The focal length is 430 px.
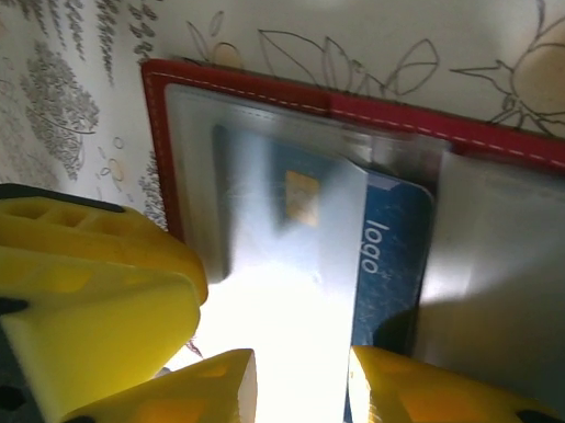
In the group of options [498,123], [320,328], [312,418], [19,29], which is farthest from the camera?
[19,29]

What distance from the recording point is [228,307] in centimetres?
13.9

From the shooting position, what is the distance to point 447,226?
0.07 meters

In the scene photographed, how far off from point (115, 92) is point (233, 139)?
0.06m

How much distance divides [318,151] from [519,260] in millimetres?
41

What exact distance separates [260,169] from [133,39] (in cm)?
5.9

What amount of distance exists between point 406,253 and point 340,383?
51mm

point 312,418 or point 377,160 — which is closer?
point 377,160

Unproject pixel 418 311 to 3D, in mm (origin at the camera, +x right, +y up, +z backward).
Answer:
(27, -20, -83)

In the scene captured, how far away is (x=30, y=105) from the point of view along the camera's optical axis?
19.9cm

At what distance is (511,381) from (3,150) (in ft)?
0.93

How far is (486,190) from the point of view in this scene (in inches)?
2.56

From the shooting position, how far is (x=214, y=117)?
10.5cm

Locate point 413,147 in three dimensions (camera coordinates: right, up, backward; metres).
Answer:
(0.022, 0.011, -0.072)

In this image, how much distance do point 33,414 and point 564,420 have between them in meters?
0.10

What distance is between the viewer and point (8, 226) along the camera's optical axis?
0.379ft

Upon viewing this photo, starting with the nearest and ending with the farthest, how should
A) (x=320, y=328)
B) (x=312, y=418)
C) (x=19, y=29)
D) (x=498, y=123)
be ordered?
(x=498, y=123) → (x=320, y=328) → (x=312, y=418) → (x=19, y=29)

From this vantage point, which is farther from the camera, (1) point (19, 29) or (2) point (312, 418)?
(1) point (19, 29)

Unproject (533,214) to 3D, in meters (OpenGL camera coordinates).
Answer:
(0.037, 0.000, -0.061)

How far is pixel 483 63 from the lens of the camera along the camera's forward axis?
6.3cm

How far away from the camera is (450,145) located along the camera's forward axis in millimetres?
69

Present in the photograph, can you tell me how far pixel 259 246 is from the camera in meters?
0.11

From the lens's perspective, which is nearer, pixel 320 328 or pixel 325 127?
pixel 325 127
